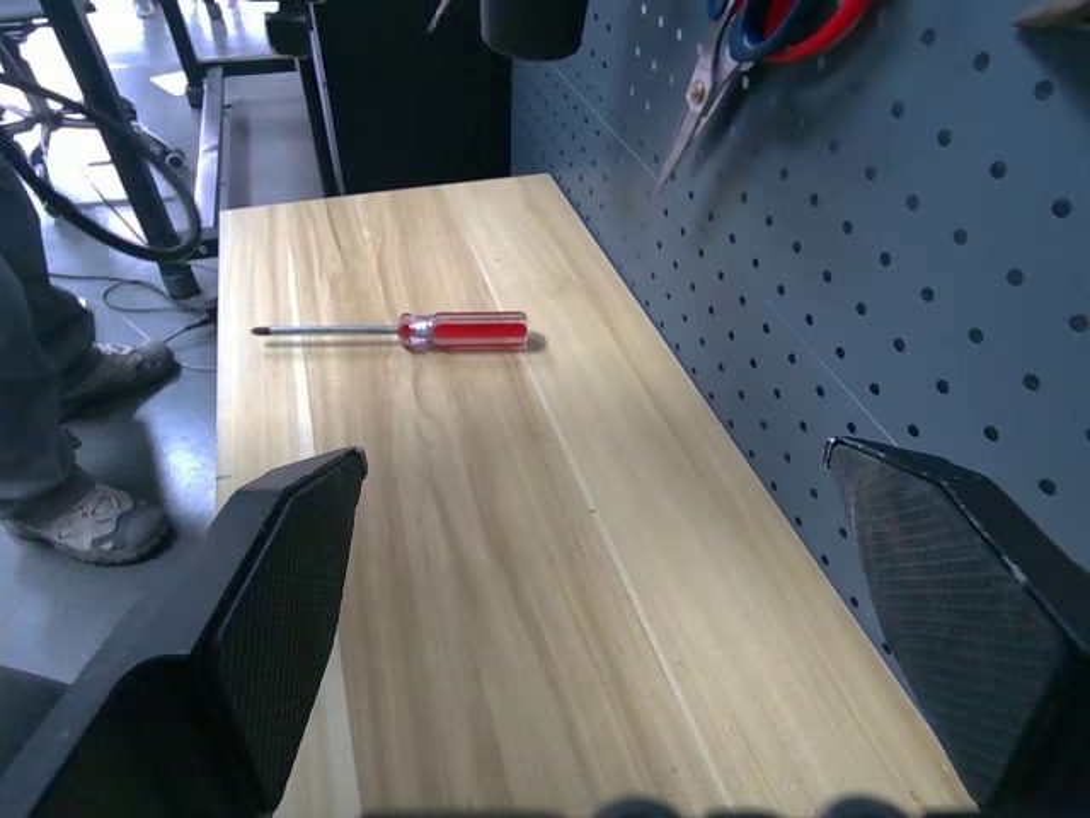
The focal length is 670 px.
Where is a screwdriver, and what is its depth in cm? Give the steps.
Location: (445, 331)
Edges: (254, 335), (528, 330)
Size in the image = √((528 − 254)² + (335 − 330)²) = 274 px
True size ≈ 18.3 cm
Distance = focal length × true size ÷ size in the image = 670 × 18.3 ÷ 274 = 44.7 cm
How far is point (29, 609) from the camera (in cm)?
93.5
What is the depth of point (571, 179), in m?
0.587
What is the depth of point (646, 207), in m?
0.455
